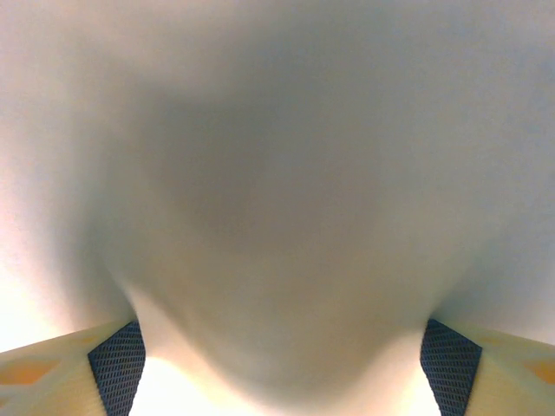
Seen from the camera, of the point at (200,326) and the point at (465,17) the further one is the point at (200,326).
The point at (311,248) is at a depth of 8.1cm.
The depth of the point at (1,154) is 7.5cm.
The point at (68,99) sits 7.0cm from the camera.
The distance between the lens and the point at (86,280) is 8.6cm.
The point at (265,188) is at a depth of 7.6cm.
